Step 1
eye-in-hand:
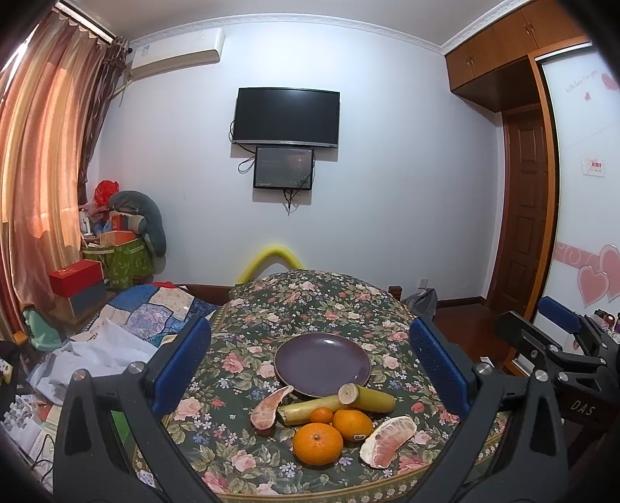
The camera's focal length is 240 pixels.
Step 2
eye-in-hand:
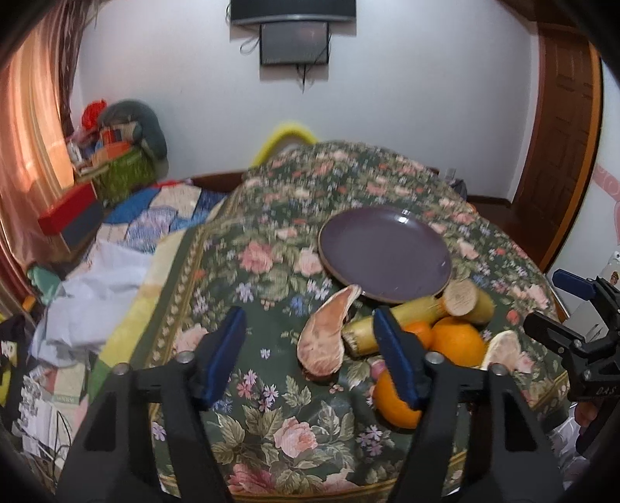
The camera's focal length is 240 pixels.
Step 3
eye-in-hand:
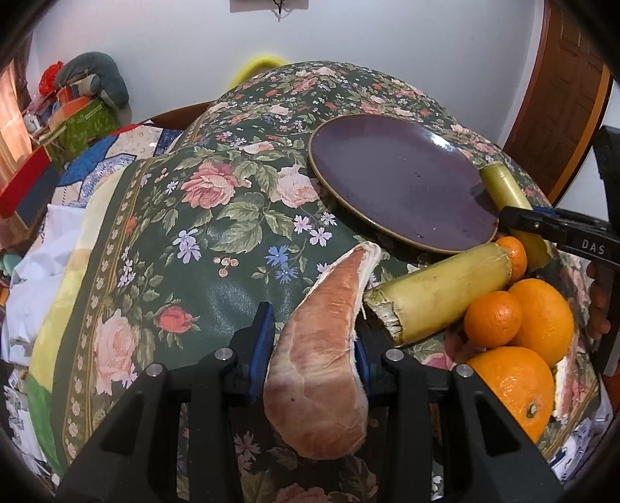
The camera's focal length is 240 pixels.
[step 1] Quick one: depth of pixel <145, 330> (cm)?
Approx. 71.4 cm
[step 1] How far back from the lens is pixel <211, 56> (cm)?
Approx. 124.9 cm
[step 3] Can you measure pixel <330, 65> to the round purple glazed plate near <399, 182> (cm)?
Approx. 47.5 cm
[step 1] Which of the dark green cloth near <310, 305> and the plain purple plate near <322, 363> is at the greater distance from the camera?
The dark green cloth
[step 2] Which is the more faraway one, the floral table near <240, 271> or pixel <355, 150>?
Pixel <355, 150>
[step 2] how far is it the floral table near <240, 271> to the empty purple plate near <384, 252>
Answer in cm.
Approx. 19.8 cm
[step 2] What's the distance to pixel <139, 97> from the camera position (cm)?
Approx. 105.2 cm
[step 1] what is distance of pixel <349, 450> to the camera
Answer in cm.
Approx. 24.6 cm
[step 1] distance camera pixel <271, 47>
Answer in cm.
Approx. 134.1 cm
